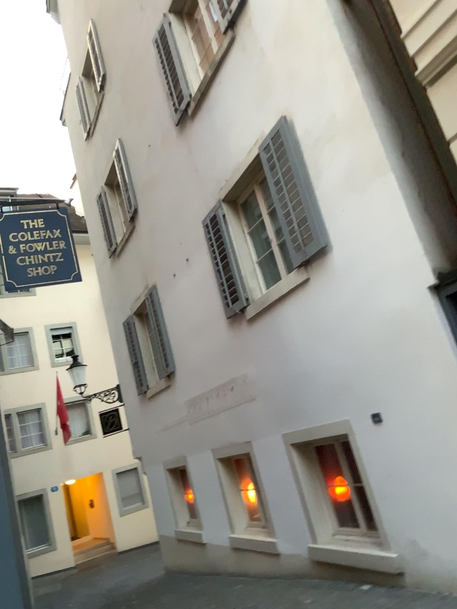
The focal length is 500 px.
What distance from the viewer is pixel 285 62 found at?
15.8 feet

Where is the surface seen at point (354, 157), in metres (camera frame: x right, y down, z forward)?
(1.06, -1.17, 4.20)

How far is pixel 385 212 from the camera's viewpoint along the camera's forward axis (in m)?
3.97

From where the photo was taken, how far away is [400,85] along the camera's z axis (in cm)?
433

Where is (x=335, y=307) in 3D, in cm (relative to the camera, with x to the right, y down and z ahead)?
(99, 8, 459)

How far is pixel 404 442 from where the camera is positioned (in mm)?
4055

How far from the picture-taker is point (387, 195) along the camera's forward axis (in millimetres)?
3930

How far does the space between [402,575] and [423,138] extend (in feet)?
11.9

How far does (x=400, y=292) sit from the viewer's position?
3.94 m

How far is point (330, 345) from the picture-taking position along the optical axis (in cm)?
470

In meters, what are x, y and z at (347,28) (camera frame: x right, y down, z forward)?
(1.03, -2.32, 4.33)

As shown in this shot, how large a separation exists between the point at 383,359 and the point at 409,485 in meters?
1.02

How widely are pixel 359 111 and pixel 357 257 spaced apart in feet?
3.87

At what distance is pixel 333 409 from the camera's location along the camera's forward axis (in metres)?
4.78

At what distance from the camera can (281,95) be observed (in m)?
4.92

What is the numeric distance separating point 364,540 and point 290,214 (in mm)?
3171
